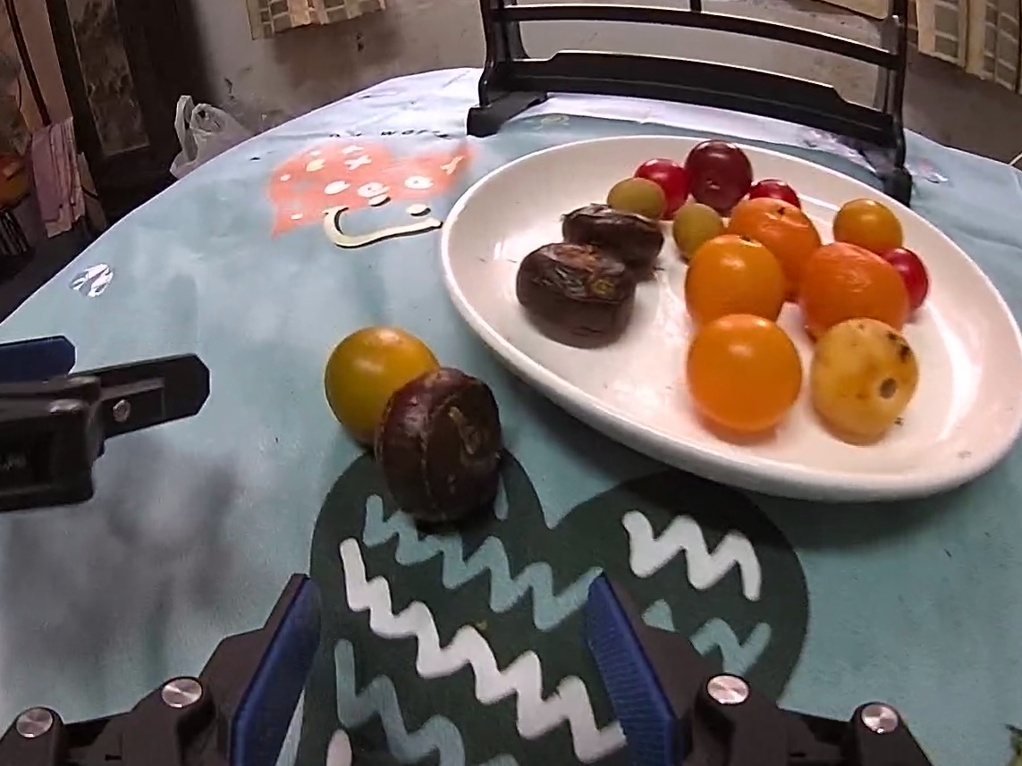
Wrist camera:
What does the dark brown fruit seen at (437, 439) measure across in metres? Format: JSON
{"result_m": 0.036}
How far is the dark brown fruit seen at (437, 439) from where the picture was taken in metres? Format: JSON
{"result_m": 0.140}
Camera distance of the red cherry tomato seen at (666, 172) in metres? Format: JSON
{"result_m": 0.240}
